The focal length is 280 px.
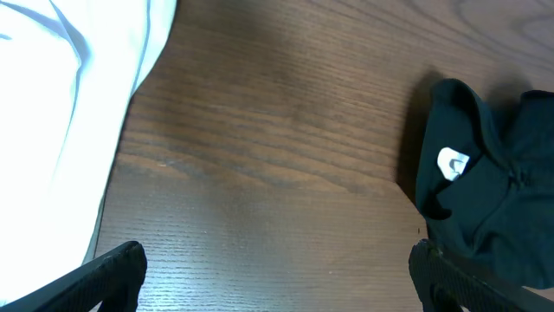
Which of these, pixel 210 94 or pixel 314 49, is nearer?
pixel 210 94

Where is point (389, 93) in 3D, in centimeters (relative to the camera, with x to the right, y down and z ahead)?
(12.4, -7.2, 31.8)

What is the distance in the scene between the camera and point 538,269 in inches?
13.02

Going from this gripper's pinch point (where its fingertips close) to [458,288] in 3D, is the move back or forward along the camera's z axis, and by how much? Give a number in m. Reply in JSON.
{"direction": "back", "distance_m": 0.023}

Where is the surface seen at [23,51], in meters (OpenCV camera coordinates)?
(-0.170, -0.070, 0.185)

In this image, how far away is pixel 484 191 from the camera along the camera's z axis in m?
0.311

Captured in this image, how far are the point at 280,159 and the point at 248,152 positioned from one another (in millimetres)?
31

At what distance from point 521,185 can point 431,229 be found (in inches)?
4.71

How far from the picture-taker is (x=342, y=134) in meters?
0.299

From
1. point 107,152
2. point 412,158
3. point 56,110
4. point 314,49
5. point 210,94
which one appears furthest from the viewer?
point 412,158

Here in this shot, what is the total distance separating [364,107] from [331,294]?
20.0cm

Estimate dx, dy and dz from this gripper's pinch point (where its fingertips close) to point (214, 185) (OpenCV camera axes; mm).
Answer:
(-59, -7, 164)

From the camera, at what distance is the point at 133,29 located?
227 millimetres

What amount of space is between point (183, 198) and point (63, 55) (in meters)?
0.138

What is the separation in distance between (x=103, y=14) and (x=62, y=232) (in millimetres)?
170

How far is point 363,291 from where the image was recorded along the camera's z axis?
295 millimetres

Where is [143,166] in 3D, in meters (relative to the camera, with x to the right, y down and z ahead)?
(-0.119, 0.009, 0.244)

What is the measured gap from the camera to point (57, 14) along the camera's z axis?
199 mm

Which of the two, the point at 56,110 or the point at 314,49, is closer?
the point at 56,110

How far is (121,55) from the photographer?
0.731 feet

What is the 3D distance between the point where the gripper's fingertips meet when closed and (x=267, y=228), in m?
0.180

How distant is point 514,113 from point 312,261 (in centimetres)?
32.1

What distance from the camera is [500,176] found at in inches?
12.38

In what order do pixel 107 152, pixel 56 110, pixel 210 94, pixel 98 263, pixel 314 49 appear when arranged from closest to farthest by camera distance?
pixel 98 263
pixel 56 110
pixel 107 152
pixel 210 94
pixel 314 49

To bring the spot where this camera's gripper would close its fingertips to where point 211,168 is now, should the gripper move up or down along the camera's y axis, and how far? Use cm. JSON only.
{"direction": "up", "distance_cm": 2.3}

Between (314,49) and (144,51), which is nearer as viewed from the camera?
(144,51)

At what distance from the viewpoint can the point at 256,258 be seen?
0.874 feet
